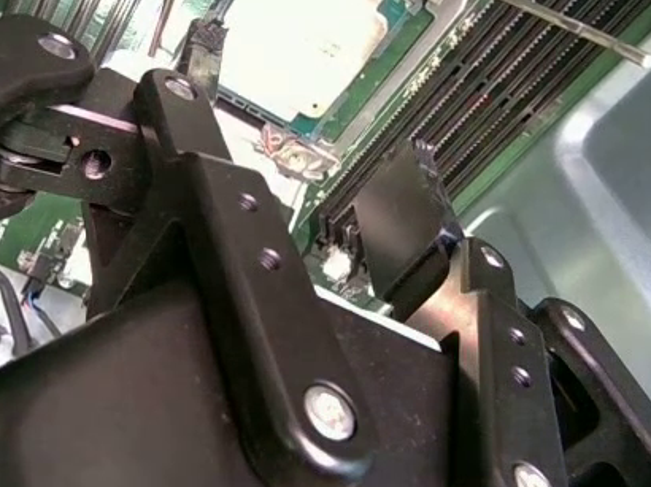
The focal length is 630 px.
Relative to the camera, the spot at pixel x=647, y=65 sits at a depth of twenty centimetres.
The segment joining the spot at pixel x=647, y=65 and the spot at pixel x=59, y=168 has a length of eighteen centimetres.
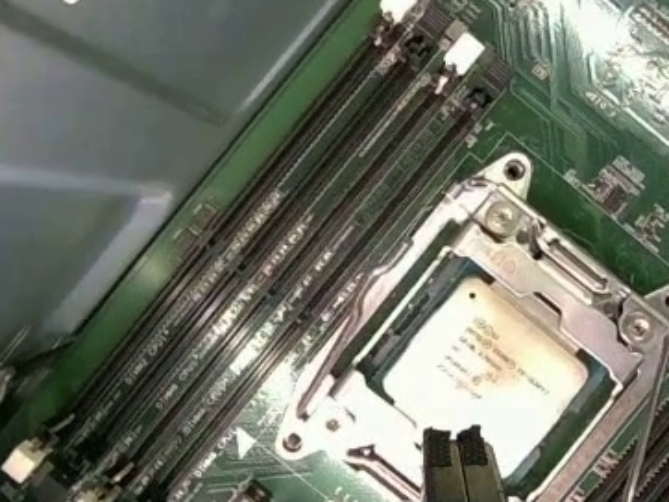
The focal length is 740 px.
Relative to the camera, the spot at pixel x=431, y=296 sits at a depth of nineteen centimetres.
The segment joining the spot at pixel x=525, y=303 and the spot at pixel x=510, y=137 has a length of five centimetres.
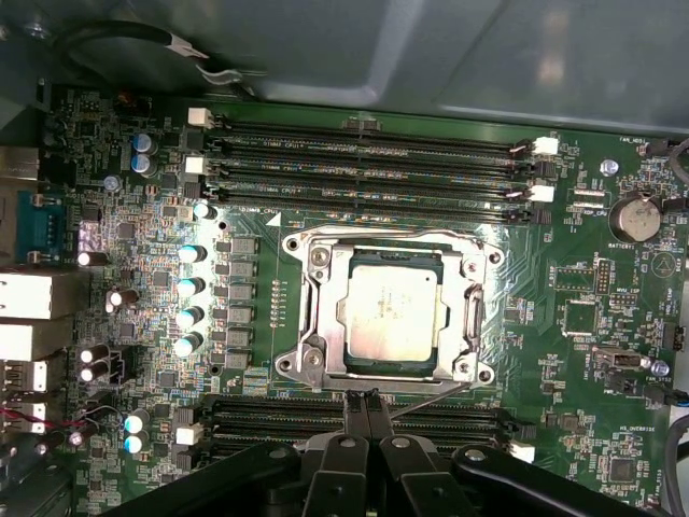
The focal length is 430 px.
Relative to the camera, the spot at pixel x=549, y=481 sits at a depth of nine centimetres.
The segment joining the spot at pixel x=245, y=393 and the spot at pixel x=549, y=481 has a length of fourteen centimetres.
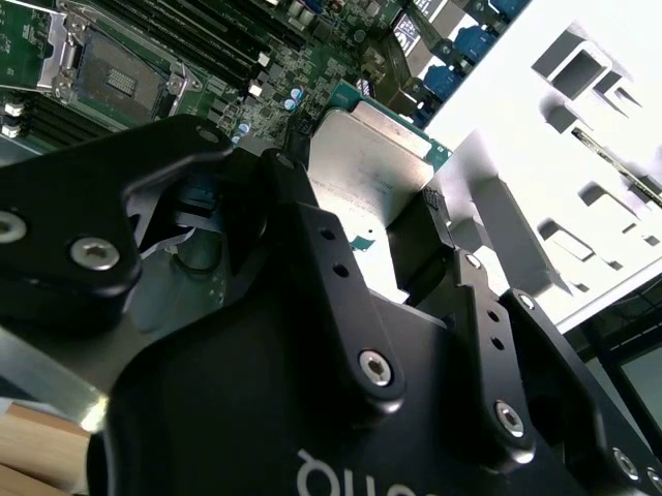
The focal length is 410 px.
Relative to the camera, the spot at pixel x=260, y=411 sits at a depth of six centimetres.
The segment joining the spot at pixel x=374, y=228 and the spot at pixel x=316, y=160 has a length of four centimetres.
